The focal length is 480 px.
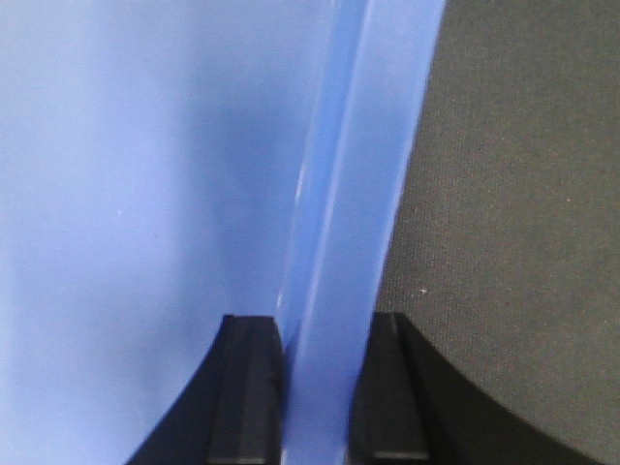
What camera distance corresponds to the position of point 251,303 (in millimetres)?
152

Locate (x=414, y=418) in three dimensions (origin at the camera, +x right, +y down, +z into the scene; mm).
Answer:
(17, 33, 78)

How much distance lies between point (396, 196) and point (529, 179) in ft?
0.643

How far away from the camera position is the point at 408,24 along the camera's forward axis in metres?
0.088

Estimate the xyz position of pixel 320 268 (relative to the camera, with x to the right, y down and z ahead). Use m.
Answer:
(0.002, 0.010, 0.095)

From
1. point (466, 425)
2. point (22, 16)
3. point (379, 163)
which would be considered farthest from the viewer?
point (22, 16)

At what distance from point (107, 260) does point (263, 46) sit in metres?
0.074

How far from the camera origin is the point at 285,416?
0.095 metres

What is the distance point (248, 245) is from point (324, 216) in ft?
0.180

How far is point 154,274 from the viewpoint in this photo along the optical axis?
0.434 feet

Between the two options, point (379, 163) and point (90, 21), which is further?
point (90, 21)

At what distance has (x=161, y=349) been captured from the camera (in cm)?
14.6

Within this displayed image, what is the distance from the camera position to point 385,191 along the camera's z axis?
92 mm

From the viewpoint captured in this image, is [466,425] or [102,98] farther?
[102,98]

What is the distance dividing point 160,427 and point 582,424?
0.872 ft

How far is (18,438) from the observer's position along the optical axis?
0.147 m

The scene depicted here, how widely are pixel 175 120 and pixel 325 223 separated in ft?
0.189

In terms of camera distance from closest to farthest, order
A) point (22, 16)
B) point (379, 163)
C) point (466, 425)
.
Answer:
point (466, 425)
point (379, 163)
point (22, 16)

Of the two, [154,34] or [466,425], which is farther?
[154,34]

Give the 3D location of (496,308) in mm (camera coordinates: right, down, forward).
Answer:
(101, 50, 260)

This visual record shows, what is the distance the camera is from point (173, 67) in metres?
0.129

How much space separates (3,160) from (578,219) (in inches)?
10.48

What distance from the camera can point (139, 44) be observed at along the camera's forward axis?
5.09 inches
